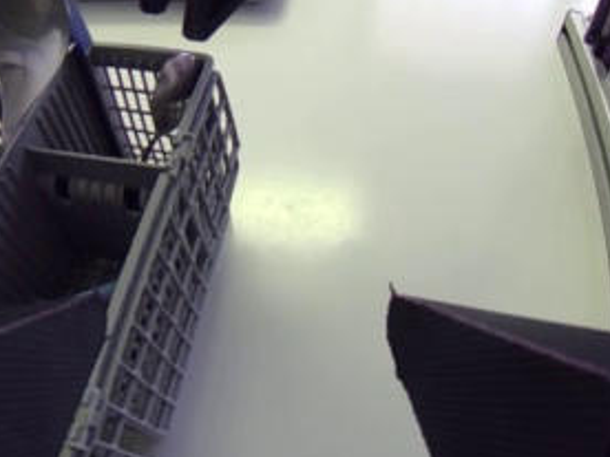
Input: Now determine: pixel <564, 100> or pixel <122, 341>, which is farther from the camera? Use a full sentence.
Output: Measured from the camera, the farther of pixel <564, 100> and pixel <122, 341> is pixel <564, 100>.
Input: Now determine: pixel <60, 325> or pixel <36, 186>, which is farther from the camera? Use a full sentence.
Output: Measured from the camera, the farther of pixel <60, 325> and pixel <36, 186> is pixel <36, 186>.
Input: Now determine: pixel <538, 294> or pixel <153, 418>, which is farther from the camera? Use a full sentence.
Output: Measured from the camera, the farther of pixel <538, 294> and pixel <153, 418> is pixel <538, 294>.
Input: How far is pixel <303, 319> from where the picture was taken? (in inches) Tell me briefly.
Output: The image puts pixel <303, 319> at a depth of 10.9 inches.
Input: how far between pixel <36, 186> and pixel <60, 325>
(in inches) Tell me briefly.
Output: The Euclidean distance from pixel <36, 186> to pixel <60, 325> measures 6.0 inches.
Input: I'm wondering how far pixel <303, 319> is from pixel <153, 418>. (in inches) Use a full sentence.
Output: The direct distance between pixel <153, 418> and pixel <303, 319> works out to 3.9 inches.
